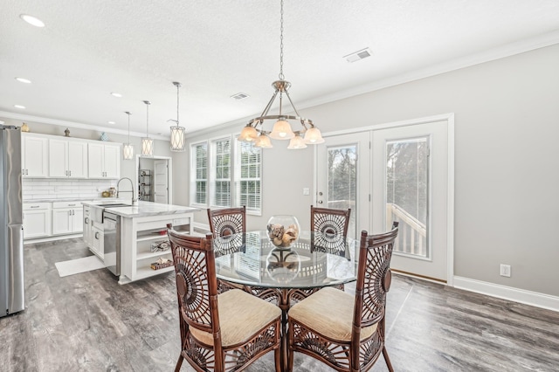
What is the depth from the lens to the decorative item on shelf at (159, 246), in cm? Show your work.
Edge pixels: (150, 247), (169, 245)
Physical span across the view ≈ 26.7 cm
Apparent span = √((169 - 150)² + (247 - 245)²) = 19 px
Focal length ≈ 250 px
Depth = focal length · physical span / apparent span = 250 · 26.7 / 19 = 351.3 cm
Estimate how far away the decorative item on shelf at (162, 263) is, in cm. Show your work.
Edge pixels: (150, 266), (172, 260)
Physical span across the view ≈ 30.7 cm
Apparent span = √((172 - 150)² + (266 - 260)²) = 23 px
Depth = focal length · physical span / apparent span = 250 · 30.7 / 23 = 333.7 cm
